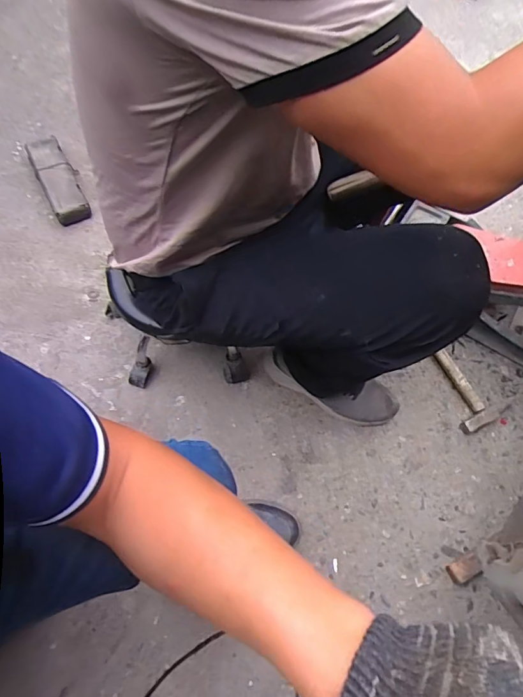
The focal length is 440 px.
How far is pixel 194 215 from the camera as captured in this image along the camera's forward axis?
1.804 ft

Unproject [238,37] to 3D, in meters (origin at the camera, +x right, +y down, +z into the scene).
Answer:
(-0.017, -0.233, 0.331)

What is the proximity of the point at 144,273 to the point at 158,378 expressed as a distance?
1.264 feet

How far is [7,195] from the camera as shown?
1.04 m

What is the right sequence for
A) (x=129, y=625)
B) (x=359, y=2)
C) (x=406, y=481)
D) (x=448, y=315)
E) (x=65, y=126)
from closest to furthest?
(x=359, y=2) < (x=448, y=315) < (x=129, y=625) < (x=406, y=481) < (x=65, y=126)

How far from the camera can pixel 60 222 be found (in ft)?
3.39

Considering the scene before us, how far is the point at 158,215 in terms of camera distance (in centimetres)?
55.6

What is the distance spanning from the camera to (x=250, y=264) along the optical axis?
59.9 centimetres

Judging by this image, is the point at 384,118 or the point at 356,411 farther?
the point at 356,411

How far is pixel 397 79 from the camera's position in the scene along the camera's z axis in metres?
0.32

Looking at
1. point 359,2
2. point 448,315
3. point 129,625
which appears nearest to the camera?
point 359,2

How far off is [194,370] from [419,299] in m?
0.59

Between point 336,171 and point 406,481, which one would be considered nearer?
point 336,171

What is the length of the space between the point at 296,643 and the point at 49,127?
1273mm

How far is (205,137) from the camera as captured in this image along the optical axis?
1.486 ft

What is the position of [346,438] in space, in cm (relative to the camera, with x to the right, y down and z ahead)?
(18.1, 19.4, 94.9)

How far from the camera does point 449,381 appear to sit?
3.329 feet

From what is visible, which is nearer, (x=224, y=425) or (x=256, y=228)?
(x=256, y=228)

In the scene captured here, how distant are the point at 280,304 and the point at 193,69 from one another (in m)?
0.27

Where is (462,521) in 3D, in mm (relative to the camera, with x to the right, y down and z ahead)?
(406, 350, 894)

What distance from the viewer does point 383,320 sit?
521 mm

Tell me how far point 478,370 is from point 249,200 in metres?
0.74

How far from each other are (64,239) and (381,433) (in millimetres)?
846
